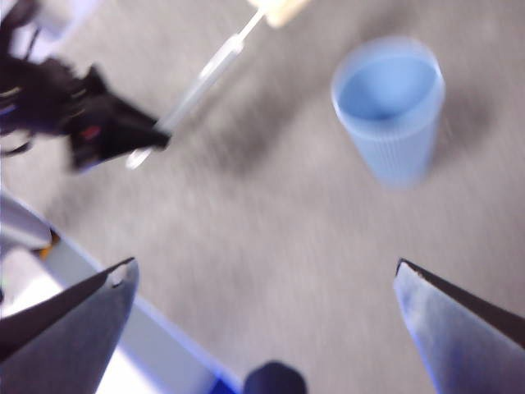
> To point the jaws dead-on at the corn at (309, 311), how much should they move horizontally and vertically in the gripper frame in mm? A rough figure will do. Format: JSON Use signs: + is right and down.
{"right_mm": null, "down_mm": null}
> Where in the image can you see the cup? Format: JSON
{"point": [390, 107]}
